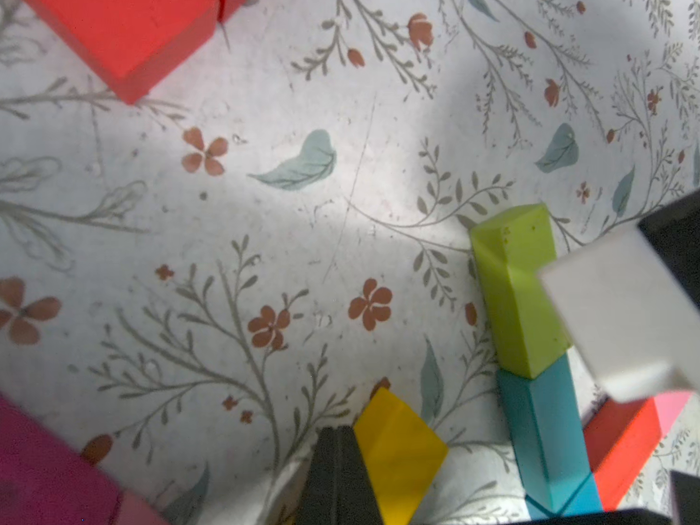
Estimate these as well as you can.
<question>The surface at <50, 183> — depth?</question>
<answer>2.7 inches from the camera.</answer>
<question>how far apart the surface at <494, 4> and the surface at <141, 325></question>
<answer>About 6.6 inches apart.</answer>
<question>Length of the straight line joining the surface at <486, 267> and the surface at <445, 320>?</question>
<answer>That's roughly 1.0 inches.</answer>
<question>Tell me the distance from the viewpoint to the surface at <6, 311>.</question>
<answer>About 2.6 inches from the camera.</answer>
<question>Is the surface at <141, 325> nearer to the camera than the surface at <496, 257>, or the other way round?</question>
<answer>The surface at <141, 325>, I think.</answer>
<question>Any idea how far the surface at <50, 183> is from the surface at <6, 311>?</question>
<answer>1.1 inches</answer>
